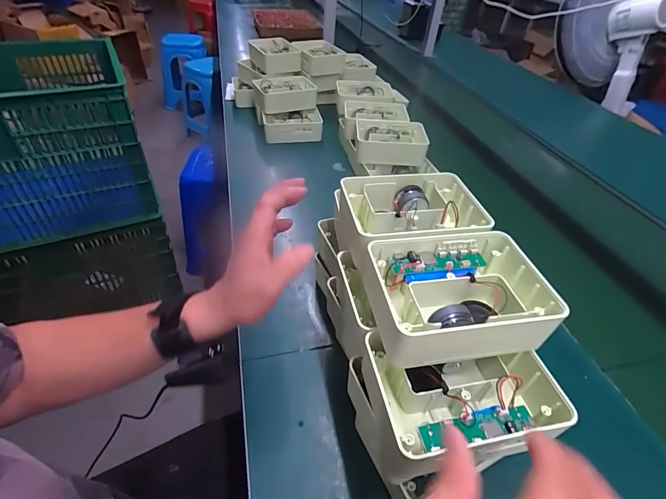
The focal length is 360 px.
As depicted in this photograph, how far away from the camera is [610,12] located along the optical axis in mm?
1180

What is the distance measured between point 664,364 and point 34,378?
28.58 inches

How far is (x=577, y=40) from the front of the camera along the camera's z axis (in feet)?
4.171

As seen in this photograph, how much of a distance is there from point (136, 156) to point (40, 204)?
0.915 feet

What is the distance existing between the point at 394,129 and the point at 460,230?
48.0 cm

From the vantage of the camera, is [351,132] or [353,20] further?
[353,20]

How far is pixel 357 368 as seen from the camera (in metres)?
0.344

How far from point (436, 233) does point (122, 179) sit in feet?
3.304

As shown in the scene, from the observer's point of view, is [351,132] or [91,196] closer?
[351,132]

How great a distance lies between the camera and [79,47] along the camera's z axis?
3.764 feet

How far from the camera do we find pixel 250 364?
444mm

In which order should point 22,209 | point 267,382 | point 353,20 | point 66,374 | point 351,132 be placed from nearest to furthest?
point 66,374, point 267,382, point 351,132, point 22,209, point 353,20

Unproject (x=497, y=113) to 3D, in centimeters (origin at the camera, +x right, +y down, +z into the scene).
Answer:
(61.2, -50.7, 133.4)

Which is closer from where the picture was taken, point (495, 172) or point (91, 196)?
point (495, 172)

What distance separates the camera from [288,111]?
88.8cm

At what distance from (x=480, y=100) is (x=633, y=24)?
483 millimetres

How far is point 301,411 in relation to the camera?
0.401 m

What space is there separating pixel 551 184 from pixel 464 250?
1275 mm

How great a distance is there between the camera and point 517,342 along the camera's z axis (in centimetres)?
29.0

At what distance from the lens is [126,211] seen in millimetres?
1094

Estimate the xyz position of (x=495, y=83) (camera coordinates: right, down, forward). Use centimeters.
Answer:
(74.1, -75.9, 163.9)

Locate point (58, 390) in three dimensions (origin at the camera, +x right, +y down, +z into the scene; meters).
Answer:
(-0.265, 0.136, 0.345)

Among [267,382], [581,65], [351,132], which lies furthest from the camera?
[581,65]
